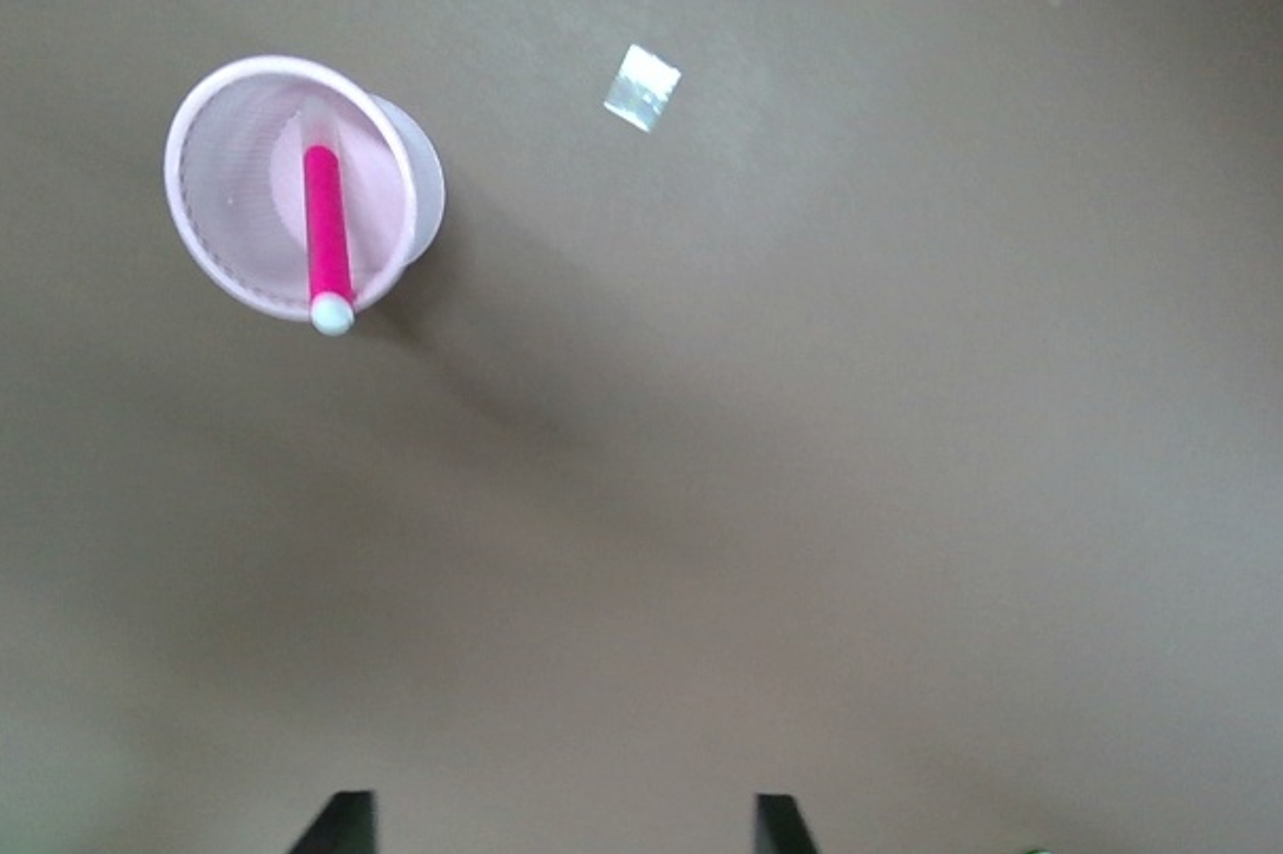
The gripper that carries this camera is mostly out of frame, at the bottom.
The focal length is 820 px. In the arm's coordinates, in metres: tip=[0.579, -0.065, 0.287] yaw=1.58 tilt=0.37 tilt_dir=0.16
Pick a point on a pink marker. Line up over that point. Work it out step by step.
Pink marker: at (326, 231)
Spot straight below the gripper: (561, 390)
Offset right in the picture ≈ -0.088 m
Offset up in the picture ≈ 0.092 m
Picture right, in the arm's axes = (cos(yaw), sin(yaw)) = (cos(1.58), sin(1.58)) = (-0.009, 1.000)
Picture up, in the arm's axes = (-sin(yaw), cos(yaw)) = (-1.000, -0.009)
Move = offset right × picture right + offset up × picture up = -0.088 × (-0.009, 1.000) + 0.092 × (-1.000, -0.009) = (-0.091, -0.089) m
Goal = tip + move = (0.579, -0.065) + (-0.091, -0.089) = (0.488, -0.154) m
Distance to move = √((-0.091)² + (-0.089)²) = 0.127 m
Lined up already (within 0.02 m)? 0.127 ≥ 0.02, so no
